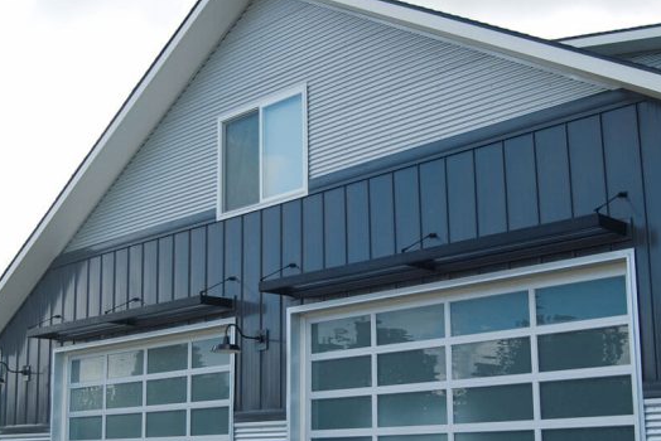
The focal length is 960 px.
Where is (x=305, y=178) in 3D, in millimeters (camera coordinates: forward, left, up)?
(12193, 311, 534)

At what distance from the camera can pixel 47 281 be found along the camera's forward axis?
16.4 meters

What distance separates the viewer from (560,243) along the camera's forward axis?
908 cm

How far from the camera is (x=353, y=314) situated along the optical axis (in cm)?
1132

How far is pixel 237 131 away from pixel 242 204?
1172 millimetres

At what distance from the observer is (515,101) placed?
1009cm

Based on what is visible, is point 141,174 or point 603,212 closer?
point 603,212

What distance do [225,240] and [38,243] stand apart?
4.32 m

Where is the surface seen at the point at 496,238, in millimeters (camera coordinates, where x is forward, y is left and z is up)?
(9299, -1606, -177)

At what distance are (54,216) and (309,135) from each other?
17.4ft

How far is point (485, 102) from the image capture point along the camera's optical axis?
10.4 meters

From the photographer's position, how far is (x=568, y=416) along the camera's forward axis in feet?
29.7

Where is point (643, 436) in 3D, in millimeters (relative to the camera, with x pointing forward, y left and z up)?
(8323, -2734, -1886)

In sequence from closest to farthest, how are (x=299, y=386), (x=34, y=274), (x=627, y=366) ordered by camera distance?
(x=627, y=366) → (x=299, y=386) → (x=34, y=274)

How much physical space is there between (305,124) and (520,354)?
4462mm

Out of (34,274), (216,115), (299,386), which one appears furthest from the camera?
(34,274)

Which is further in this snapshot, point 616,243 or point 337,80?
point 337,80

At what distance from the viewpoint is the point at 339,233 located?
11499 mm

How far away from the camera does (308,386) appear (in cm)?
1166

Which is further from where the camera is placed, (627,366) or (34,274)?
(34,274)

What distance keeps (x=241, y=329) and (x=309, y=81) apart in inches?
132

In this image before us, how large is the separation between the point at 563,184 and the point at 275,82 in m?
5.03

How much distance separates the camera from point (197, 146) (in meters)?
14.1
